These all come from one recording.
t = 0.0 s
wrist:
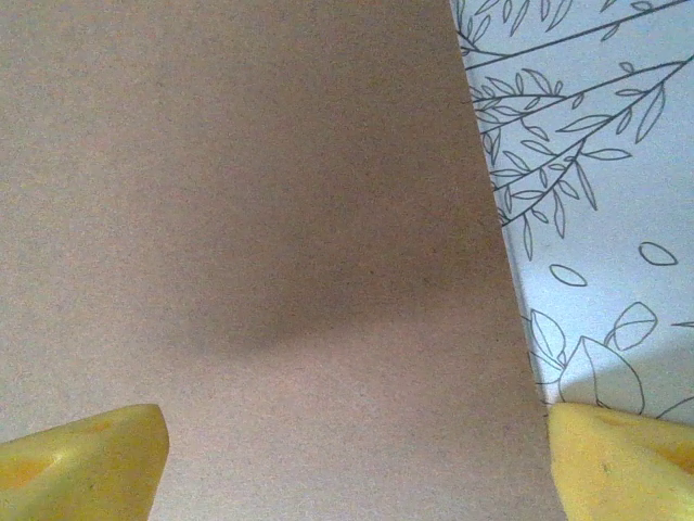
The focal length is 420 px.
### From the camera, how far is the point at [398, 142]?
around 0.099 m

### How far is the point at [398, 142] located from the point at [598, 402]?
around 0.070 m

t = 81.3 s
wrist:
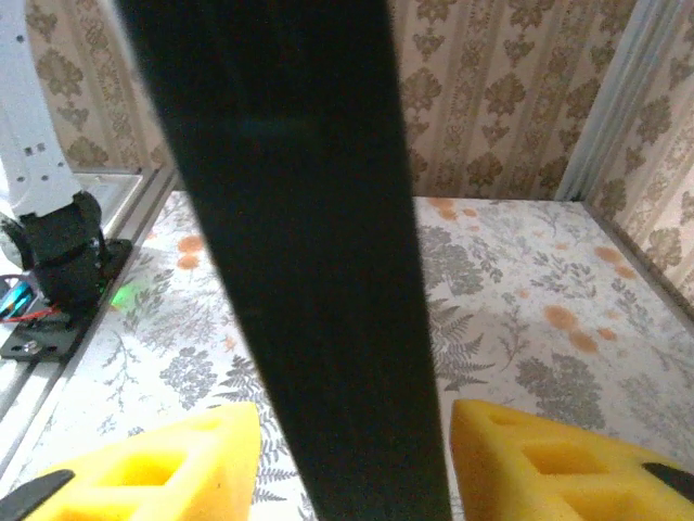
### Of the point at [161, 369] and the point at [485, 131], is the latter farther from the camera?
yes

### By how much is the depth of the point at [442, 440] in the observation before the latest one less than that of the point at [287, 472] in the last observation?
0.254 m

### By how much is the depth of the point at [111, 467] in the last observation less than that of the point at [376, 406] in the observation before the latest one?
0.046 m

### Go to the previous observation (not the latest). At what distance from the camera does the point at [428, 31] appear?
around 0.092 m

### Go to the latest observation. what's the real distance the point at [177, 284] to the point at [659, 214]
around 0.687 m

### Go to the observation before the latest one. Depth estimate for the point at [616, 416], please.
around 0.080 m

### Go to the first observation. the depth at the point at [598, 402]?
around 0.084 m

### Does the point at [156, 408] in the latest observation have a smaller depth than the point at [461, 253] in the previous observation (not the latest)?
no

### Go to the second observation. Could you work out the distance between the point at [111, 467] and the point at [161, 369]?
around 0.409 m

